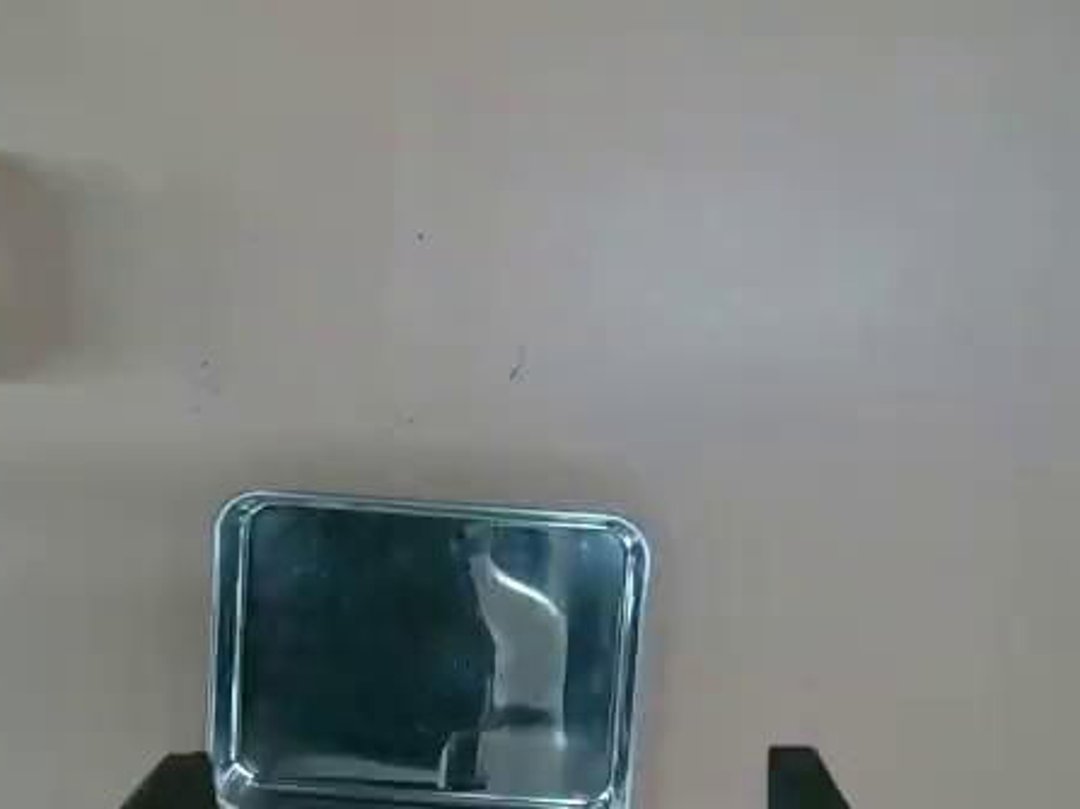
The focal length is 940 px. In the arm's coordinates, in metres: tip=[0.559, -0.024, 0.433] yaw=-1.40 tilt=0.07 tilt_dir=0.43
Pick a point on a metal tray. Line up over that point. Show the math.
Metal tray: pixel (428, 658)
Going straight down, the gripper lands at: (552, 480)
Gap right in the image ≈ -0.078 m
Gap up in the image ≈ -0.110 m
Image right, in the arm's axes = (cos(yaw), sin(yaw)) = (cos(-1.40), sin(-1.40)) = (0.170, -0.985)
Image up, in the arm's axes = (-sin(yaw), cos(yaw)) = (0.985, 0.170)
Move = gap right * image right + gap up * image up = -0.078 * (0.170, -0.985) + (-0.110) * (0.985, 0.170) = (-0.122, 0.058) m
Target = tip + move = (0.559, -0.024) + (-0.122, 0.058) = (0.437, 0.034) m
Distance to move = sqrt((-0.122)^2 + 0.058^2) = 0.135 m
Lined up to begin with (within 0.02 m)? 0.135 >= 0.02, so no
